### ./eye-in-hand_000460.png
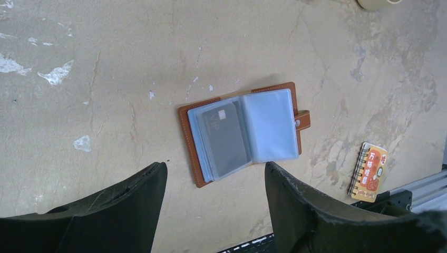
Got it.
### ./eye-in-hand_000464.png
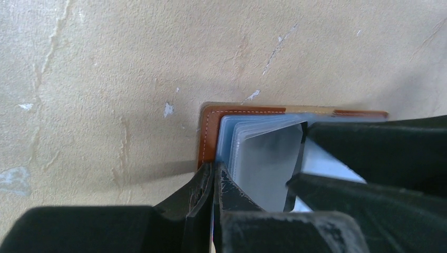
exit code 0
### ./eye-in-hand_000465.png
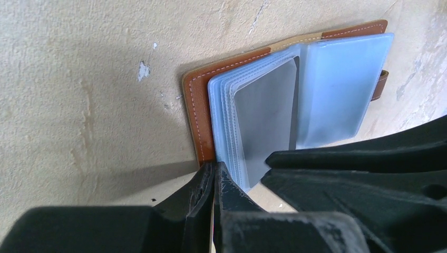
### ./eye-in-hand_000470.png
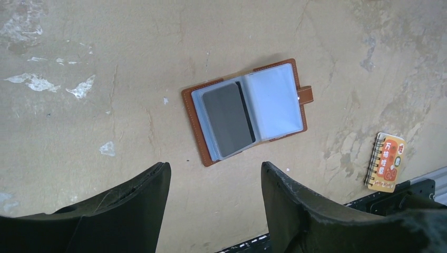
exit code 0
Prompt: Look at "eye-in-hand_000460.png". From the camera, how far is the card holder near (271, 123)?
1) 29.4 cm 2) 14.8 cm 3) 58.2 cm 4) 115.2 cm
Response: 1

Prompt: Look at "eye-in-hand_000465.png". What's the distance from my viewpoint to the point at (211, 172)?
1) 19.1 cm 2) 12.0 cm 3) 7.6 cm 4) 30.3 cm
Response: 2

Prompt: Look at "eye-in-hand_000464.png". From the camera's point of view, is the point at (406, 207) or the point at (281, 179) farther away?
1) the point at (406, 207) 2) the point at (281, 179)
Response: 2

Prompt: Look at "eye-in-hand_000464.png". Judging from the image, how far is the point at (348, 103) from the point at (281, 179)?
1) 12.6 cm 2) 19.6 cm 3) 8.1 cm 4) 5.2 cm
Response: 3

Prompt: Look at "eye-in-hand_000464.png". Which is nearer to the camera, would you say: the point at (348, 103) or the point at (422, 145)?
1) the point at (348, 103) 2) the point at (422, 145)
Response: 2

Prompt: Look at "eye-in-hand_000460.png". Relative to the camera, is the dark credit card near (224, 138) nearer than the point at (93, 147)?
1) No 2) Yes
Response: 1

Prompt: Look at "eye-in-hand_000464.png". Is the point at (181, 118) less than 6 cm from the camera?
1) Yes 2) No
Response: 2

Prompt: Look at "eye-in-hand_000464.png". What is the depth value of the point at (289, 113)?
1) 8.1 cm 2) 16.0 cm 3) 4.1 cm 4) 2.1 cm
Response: 2

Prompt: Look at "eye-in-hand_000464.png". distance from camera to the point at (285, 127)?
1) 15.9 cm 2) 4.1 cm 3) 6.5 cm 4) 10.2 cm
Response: 1

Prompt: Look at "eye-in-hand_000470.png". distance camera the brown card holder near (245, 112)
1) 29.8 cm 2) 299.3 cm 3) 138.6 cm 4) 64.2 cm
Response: 1

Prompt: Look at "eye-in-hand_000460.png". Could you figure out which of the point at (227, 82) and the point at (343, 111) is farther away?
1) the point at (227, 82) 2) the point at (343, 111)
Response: 2

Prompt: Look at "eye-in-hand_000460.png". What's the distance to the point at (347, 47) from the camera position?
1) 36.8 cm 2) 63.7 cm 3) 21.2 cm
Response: 1

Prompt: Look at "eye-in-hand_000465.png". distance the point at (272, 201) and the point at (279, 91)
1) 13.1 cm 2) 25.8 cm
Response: 1

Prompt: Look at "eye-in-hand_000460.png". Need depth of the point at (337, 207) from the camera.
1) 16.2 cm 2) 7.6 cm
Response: 2

